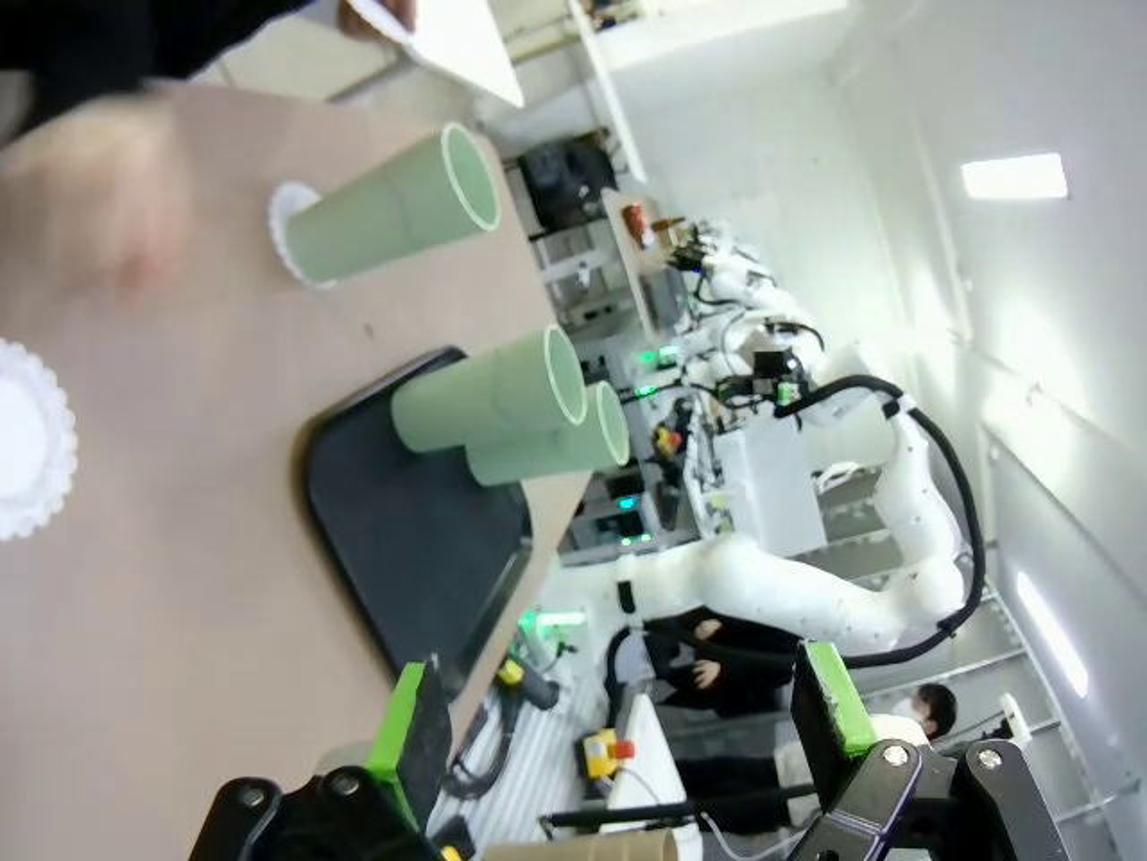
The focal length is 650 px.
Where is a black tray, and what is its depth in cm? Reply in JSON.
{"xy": [427, 546], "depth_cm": 57.9}
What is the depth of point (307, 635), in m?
0.407
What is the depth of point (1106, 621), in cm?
243.3
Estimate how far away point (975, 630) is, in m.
3.513
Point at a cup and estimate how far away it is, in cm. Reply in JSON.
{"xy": [520, 390], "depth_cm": 52.4}
